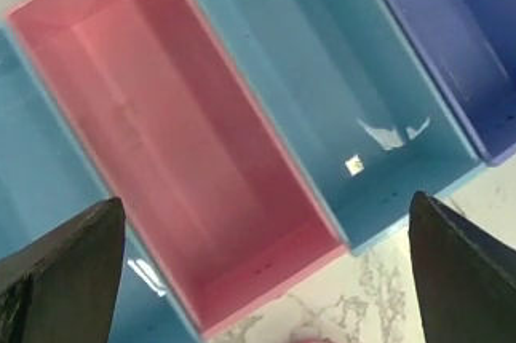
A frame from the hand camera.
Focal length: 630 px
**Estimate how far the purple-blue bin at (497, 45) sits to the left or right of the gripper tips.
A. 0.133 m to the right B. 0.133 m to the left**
A. 0.133 m to the right

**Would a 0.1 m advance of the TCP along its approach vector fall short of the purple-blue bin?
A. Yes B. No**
A. Yes

